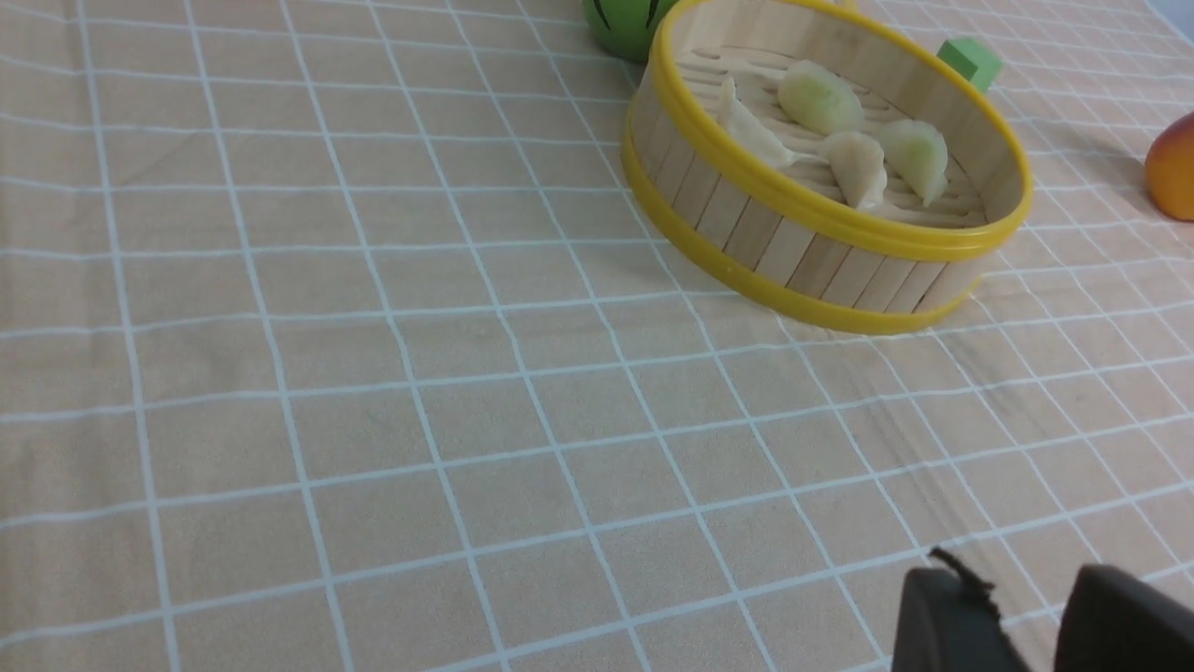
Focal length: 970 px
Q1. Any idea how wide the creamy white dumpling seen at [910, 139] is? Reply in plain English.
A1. That'd be about 31 mm.

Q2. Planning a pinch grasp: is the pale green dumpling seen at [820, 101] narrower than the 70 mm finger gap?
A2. yep

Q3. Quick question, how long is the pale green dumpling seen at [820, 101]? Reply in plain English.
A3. Roughly 57 mm.

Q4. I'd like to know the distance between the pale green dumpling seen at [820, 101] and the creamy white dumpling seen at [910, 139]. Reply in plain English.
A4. approx 62 mm

